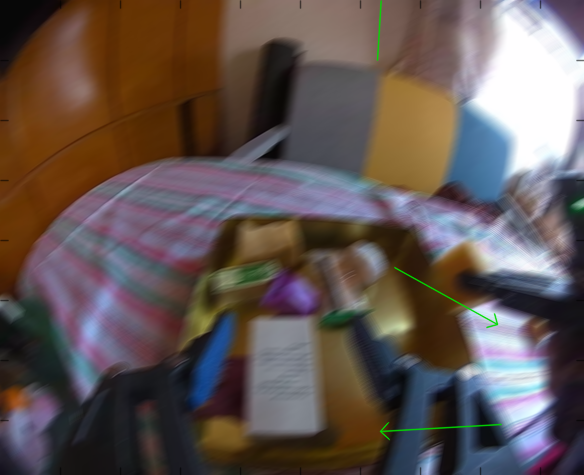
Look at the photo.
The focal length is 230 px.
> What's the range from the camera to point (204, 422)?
15.2 centimetres.
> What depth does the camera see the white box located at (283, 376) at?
14.3 centimetres.
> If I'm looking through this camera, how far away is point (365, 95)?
71.3 centimetres.
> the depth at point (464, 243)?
16.8 centimetres.
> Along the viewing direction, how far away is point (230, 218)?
28.5 centimetres.
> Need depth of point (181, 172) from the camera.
49.4 centimetres.
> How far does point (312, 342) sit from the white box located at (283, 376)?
3.6 centimetres.
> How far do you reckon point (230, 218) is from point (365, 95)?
84.4 centimetres.
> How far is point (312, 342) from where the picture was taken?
16.4 centimetres.
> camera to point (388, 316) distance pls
24.8 centimetres.
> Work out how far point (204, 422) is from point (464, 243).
29.8 centimetres.
